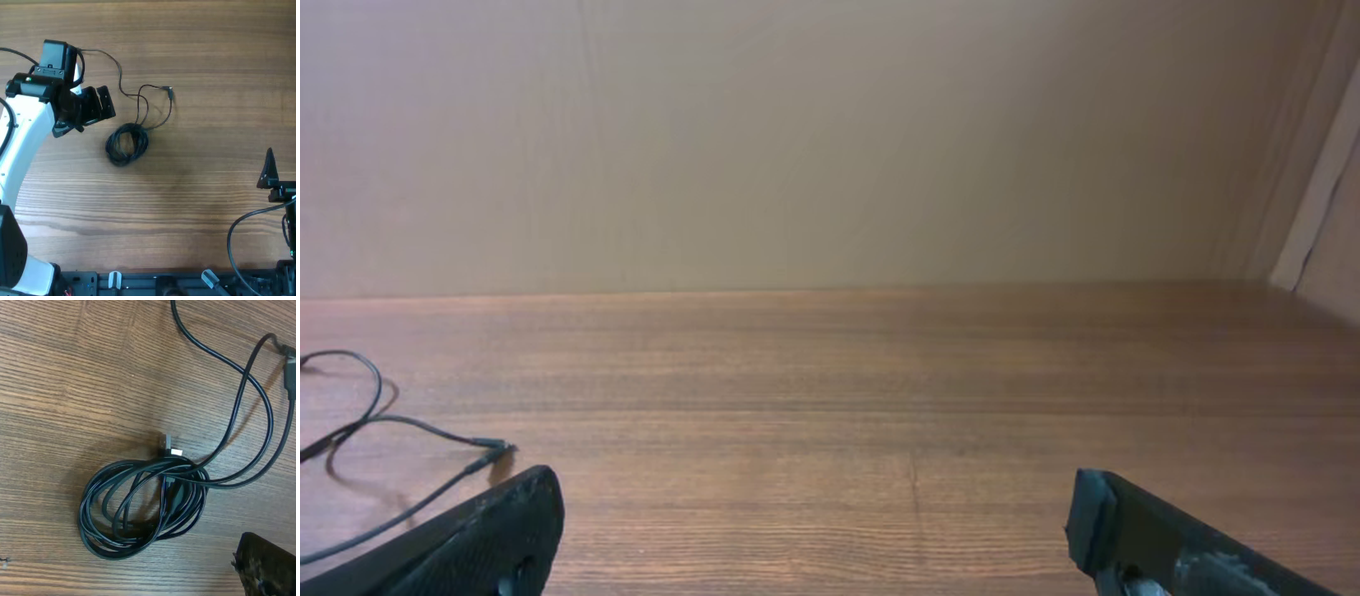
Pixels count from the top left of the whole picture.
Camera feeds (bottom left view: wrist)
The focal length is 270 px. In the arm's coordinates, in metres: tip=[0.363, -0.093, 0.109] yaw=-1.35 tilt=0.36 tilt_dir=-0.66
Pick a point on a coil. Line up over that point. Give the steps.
Coil: at (143, 505)
Going straight down, the gripper lands at: (69, 457)
Offset right in the picture ≈ 0.065 m
Offset up in the picture ≈ -0.048 m
Picture right, in the arm's axes = (cos(yaw), sin(yaw)) = (cos(-1.35), sin(-1.35)) = (0.219, -0.976)
Picture up, in the arm's axes = (-sin(yaw), cos(yaw)) = (0.976, 0.219)
Move = offset right × picture right + offset up × picture up = 0.065 × (0.219, -0.976) + (-0.048) × (0.976, 0.219) = (-0.033, -0.074) m
Goal = tip + move = (0.363, -0.093) + (-0.033, -0.074) = (0.330, -0.167) m
Length of the move = √((-0.033)² + (-0.074)²) = 0.081 m
Lined up before the move (within 0.02 m)? 0.081 ≥ 0.02, so no
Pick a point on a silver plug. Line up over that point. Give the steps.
Silver plug: at (170, 448)
Going straight down, the gripper lands at: (69, 457)
Offset right in the picture ≈ 0.088 m
Offset up in the picture ≈ 0.003 m
Picture right, in the arm's axes = (cos(yaw), sin(yaw)) = (cos(-1.35), sin(-1.35)) = (0.219, -0.976)
Picture up, in the arm's axes = (-sin(yaw), cos(yaw)) = (0.976, 0.219)
Move = offset right × picture right + offset up × picture up = 0.088 × (0.219, -0.976) + 0.003 × (0.976, 0.219) = (0.022, -0.085) m
Goal = tip + move = (0.363, -0.093) + (0.022, -0.085) = (0.385, -0.178) m
Length of the move = √(0.022² + (-0.085)²) = 0.088 m
Lined up before the move (within 0.02 m)? 0.088 ≥ 0.02, so no
